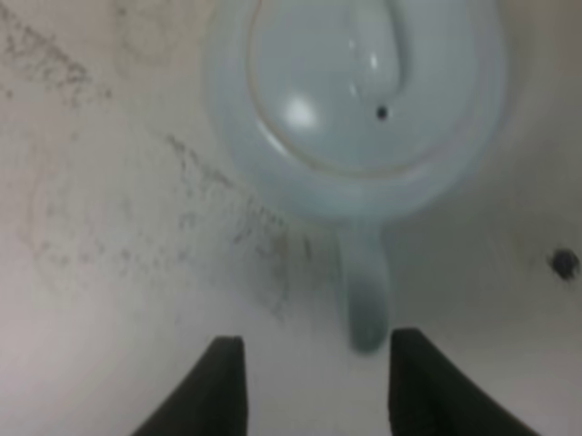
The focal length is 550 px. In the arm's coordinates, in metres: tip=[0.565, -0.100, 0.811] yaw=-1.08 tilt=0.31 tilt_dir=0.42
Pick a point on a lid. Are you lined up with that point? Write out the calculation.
Lid: at (358, 81)
Where the gripper would land: (298, 294)
Offset right in the image ≈ 0.020 m
Offset up in the image ≈ 0.072 m
Image right, in the arm's axes = (cos(yaw), sin(yaw)) = (cos(-1.08), sin(-1.08)) = (0.471, -0.882)
Image up, in the arm's axes = (-sin(yaw), cos(yaw)) = (0.882, 0.471)
Move = offset right × image right + offset up × image up = 0.020 × (0.471, -0.882) + 0.072 × (0.882, 0.471) = (0.073, 0.016) m
Target = tip + move = (0.565, -0.100) + (0.073, 0.016) = (0.638, -0.084) m
Length of the move = √(0.073² + 0.016²) = 0.075 m
Lined up (within 0.02 m)? 0.075 ≥ 0.02, so no
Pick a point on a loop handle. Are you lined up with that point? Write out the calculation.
Loop handle: at (364, 304)
Where the gripper would land: (298, 294)
Offset right in the image ≈ 0.023 m
Offset up in the image ≈ -0.003 m
Image right, in the arm's axes = (cos(yaw), sin(yaw)) = (cos(-1.08), sin(-1.08)) = (0.471, -0.882)
Image up, in the arm's axes = (-sin(yaw), cos(yaw)) = (0.882, 0.471)
Move = offset right × image right + offset up × image up = 0.023 × (0.471, -0.882) + (-0.003) × (0.882, 0.471) = (0.008, -0.022) m
Target = tip + move = (0.565, -0.100) + (0.008, -0.022) = (0.573, -0.122) m
Length of the move = √(0.008² + (-0.022)²) = 0.023 m
Lined up (within 0.02 m)? 0.023 ≥ 0.02, so no
